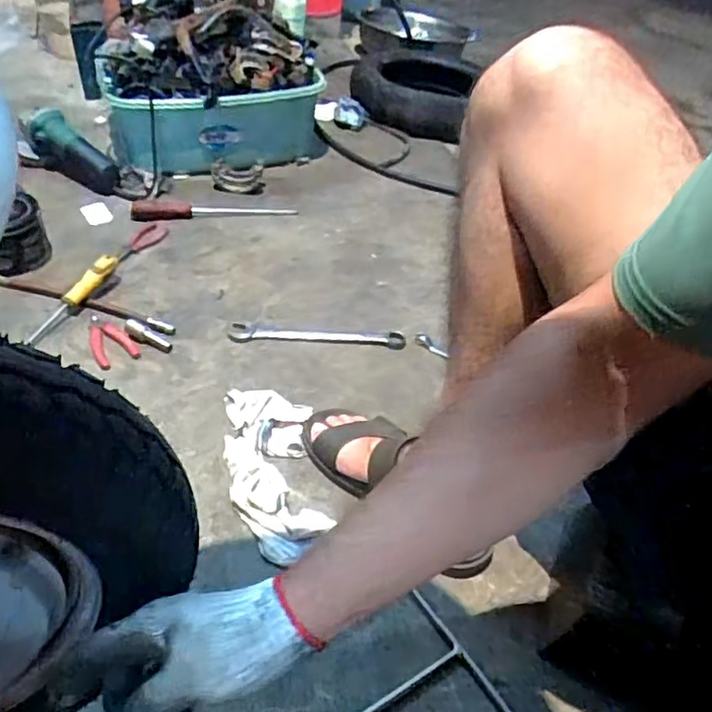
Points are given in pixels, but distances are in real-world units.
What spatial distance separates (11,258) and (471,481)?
2.977 ft

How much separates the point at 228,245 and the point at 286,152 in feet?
1.158

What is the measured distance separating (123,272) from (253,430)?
430 mm

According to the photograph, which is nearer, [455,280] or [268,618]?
[268,618]

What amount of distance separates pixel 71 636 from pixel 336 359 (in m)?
0.561

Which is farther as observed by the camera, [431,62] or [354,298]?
[431,62]

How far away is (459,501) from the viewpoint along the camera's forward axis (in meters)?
0.364

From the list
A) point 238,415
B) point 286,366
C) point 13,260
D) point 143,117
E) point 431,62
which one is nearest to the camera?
point 238,415

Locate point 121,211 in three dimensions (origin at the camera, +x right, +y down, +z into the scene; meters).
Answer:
(-0.451, -0.277, 1.154)

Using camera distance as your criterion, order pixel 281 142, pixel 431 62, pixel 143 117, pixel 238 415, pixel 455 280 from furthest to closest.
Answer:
pixel 431 62 → pixel 281 142 → pixel 143 117 → pixel 238 415 → pixel 455 280

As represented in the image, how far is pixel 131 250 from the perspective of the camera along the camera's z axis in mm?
1058

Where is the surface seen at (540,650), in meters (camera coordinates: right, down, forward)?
(0.174, 0.282, 0.591)

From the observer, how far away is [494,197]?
50.4 centimetres

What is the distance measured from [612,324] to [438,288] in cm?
72.2

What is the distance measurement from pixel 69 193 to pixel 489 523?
1.129 metres

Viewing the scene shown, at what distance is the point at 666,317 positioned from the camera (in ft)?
1.056

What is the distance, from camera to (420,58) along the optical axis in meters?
1.801

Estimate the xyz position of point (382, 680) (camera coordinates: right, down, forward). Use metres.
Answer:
(0.024, 0.303, 0.561)

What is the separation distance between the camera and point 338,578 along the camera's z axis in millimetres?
346

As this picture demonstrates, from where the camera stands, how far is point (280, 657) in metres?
0.329

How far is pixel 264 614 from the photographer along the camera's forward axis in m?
0.336

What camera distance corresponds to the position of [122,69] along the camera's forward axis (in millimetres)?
1207
